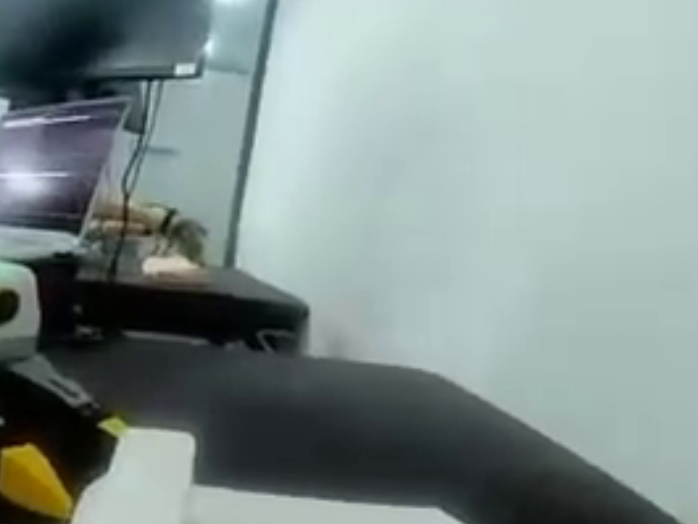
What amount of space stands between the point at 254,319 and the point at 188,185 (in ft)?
4.901

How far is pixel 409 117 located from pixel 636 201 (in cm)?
64.9

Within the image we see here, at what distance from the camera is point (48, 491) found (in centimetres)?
21.4

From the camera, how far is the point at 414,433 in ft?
1.731

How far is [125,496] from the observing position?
0.528 ft

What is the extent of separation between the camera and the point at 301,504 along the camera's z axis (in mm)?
261

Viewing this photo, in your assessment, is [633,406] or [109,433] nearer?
[109,433]

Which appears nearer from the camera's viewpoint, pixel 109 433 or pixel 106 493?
pixel 106 493

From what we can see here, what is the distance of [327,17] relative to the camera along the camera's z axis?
6.048 ft

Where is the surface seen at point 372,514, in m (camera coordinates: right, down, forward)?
(0.014, 0.127, 0.262)

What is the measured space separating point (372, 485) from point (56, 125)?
759 millimetres

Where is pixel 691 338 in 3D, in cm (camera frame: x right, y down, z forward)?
(32.9, 5.4, 45.8)

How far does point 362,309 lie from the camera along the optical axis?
3.953ft

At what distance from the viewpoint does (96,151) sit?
74.9 cm

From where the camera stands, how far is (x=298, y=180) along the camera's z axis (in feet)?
6.078

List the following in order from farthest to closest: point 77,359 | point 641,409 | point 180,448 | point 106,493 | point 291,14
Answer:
point 291,14
point 77,359
point 641,409
point 180,448
point 106,493

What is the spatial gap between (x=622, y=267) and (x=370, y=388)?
1.109 ft

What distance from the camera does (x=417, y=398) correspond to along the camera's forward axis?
0.675 metres

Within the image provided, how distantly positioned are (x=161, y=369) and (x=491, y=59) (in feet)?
2.306

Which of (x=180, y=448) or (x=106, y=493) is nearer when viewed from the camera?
(x=106, y=493)

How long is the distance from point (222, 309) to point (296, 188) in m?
0.577

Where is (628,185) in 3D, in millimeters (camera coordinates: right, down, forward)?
(313, -98, 569)

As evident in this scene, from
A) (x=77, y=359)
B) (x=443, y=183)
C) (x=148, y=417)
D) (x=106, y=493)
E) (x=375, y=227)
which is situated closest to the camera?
(x=106, y=493)
